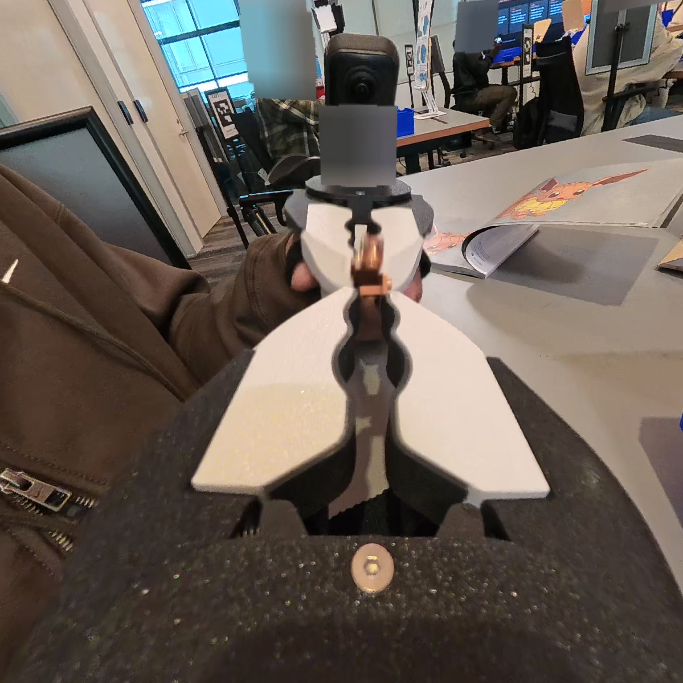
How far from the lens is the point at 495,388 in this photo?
0.274ft

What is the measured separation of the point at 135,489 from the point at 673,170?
38.0cm

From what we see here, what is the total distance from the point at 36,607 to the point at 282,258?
0.242 meters

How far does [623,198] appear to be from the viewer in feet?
0.800

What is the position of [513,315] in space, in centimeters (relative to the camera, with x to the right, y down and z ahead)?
(14.2, -2.3, 28.1)

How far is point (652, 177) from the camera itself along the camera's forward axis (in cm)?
25.3

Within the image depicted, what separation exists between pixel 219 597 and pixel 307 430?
3.1 centimetres

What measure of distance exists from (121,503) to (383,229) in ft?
0.545

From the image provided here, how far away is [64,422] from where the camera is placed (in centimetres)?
23.4

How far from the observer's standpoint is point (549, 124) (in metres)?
2.031

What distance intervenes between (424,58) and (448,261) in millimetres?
2053

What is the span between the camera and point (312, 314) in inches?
4.38

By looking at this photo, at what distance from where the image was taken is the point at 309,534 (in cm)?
19.1

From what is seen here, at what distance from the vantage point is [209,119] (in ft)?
5.331

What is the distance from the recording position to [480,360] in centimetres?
9.2

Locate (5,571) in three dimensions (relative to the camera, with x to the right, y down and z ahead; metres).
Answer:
(-0.155, 0.105, 0.192)

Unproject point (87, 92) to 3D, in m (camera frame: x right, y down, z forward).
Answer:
(-1.661, -1.664, 2.420)

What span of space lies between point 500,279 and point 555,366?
0.407ft
